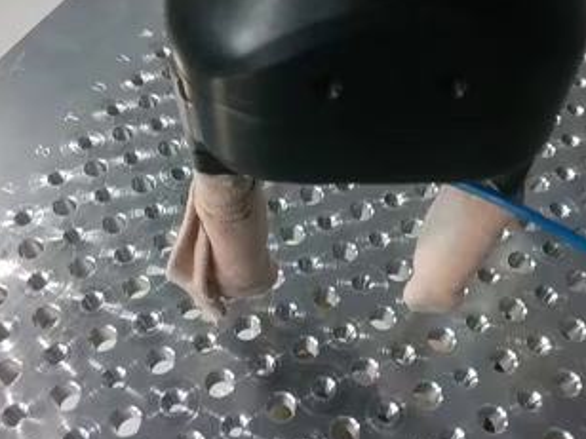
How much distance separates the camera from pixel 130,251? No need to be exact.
That's 20 cm.

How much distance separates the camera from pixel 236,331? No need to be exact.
Approximately 18 cm.

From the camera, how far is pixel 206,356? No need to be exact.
I'd estimate 18 cm.

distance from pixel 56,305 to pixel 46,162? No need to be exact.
The distance is about 6 cm.

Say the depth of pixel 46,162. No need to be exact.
Looks like 22 cm.

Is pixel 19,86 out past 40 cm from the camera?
No

